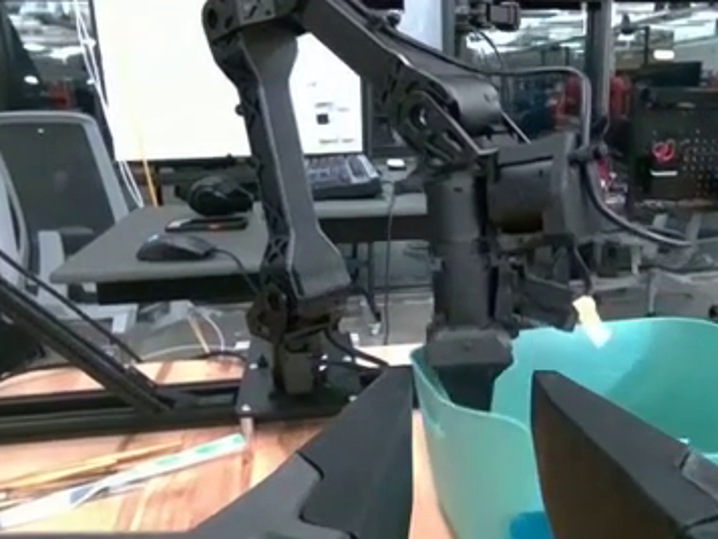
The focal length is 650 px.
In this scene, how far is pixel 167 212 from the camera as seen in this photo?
1488 mm

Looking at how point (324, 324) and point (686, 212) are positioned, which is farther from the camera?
point (686, 212)

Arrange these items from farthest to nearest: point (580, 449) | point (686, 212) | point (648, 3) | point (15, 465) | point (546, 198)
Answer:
point (648, 3)
point (686, 212)
point (15, 465)
point (546, 198)
point (580, 449)

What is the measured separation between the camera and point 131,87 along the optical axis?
10.172ft

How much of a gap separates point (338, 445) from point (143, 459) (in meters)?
0.591

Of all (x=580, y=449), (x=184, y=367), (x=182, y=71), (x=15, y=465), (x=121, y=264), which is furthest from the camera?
(x=182, y=71)

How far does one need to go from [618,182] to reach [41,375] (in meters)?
2.093

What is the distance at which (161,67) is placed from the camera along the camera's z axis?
308.8 centimetres

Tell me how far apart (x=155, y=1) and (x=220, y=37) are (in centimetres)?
273.1

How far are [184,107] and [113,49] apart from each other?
385 mm

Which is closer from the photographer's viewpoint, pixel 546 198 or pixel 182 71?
pixel 546 198

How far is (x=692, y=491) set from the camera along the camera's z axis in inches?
2.42

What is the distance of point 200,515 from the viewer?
524 mm

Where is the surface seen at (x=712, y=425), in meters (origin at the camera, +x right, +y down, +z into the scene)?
(0.304, 0.134, 0.529)

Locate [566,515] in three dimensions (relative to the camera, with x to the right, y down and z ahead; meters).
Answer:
(0.028, 0.033, 0.084)

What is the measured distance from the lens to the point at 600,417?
81mm

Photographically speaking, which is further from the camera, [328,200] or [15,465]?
[328,200]

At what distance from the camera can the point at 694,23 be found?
3.503m

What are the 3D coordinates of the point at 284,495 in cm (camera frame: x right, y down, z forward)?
(-0.7, 2.2, 6.4)

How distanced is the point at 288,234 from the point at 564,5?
337.6cm

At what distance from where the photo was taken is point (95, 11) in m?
3.025

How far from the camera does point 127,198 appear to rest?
7.115 ft

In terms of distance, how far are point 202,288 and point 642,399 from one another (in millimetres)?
698
